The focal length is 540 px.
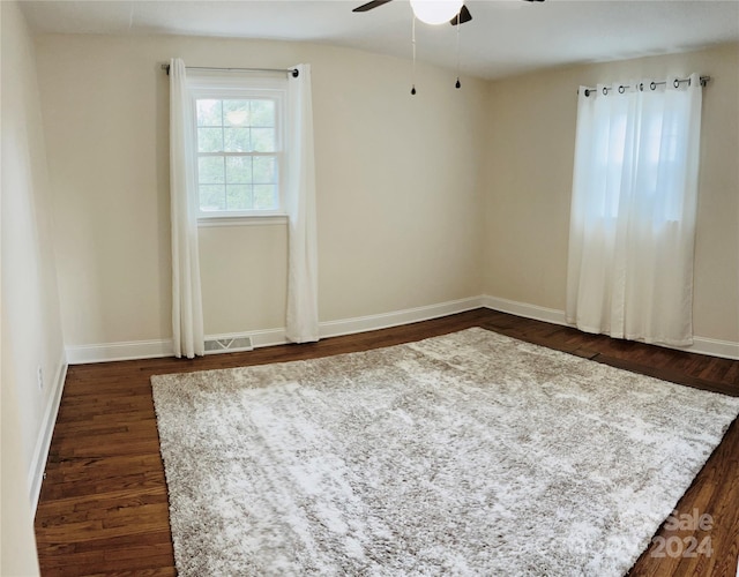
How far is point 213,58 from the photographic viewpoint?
13.7 feet

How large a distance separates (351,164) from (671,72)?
270cm

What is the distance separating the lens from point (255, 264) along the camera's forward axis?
15.0 ft

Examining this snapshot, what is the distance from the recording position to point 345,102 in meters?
4.70

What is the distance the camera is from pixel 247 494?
242 centimetres

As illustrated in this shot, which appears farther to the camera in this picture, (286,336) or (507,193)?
(507,193)

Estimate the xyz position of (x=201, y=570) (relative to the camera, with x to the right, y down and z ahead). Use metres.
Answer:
(-0.60, 1.01, 1.95)

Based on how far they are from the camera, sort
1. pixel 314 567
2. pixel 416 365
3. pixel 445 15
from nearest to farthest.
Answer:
pixel 314 567, pixel 445 15, pixel 416 365

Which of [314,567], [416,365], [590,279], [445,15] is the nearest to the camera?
[314,567]

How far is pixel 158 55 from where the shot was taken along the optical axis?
406cm

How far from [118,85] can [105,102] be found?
15cm

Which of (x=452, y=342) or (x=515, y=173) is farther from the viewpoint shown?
(x=515, y=173)

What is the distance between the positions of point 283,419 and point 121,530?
112 cm

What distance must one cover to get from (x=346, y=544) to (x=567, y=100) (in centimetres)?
450

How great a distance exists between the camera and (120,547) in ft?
6.89

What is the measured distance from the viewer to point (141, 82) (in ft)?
13.3

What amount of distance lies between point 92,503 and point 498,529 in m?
1.74

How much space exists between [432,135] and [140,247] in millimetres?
2883

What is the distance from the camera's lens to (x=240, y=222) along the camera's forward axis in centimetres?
444

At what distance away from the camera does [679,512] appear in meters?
2.33

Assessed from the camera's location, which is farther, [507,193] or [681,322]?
[507,193]

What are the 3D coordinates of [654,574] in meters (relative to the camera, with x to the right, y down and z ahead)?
(1.04, 1.04, 1.98)

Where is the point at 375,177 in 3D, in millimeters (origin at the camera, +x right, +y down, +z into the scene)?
(58, -1023, 4980)
